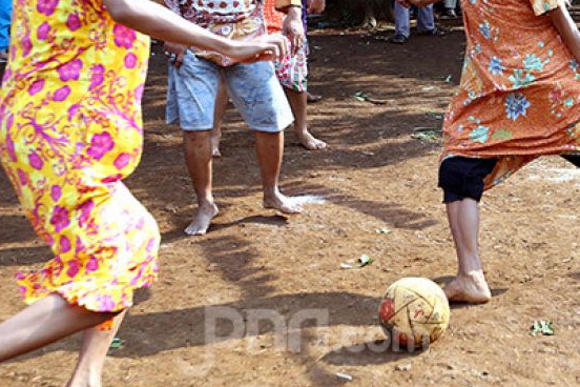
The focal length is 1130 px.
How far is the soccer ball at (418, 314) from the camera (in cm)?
399.6
